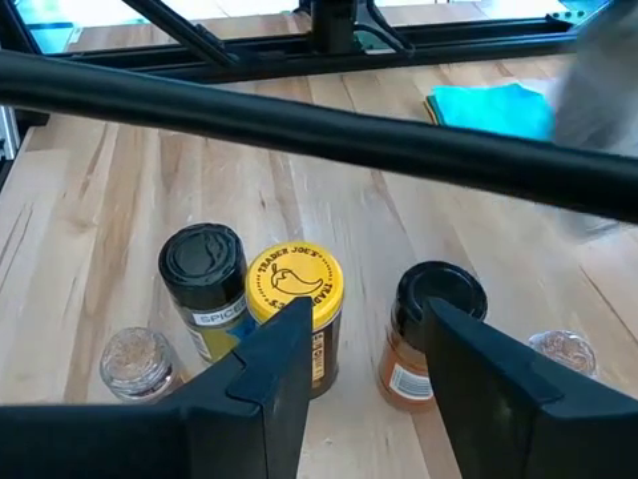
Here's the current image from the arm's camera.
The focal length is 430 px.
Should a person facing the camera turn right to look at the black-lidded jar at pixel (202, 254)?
yes
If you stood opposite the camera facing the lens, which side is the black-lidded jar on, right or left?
right
